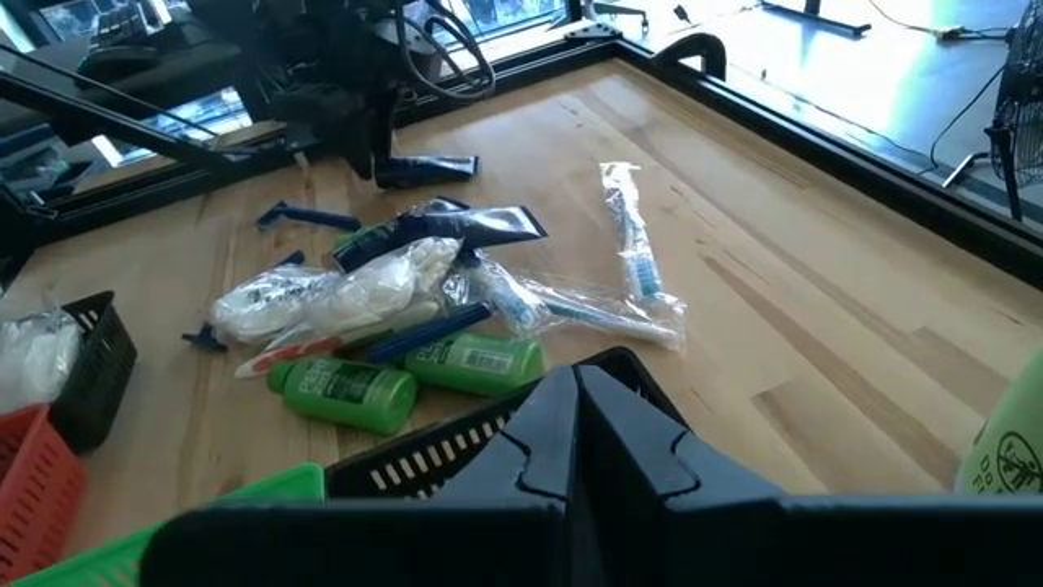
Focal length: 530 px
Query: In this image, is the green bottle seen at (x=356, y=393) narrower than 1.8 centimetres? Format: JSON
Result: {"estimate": false}
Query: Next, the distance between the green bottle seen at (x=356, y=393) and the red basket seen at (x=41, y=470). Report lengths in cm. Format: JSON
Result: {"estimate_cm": 16.8}
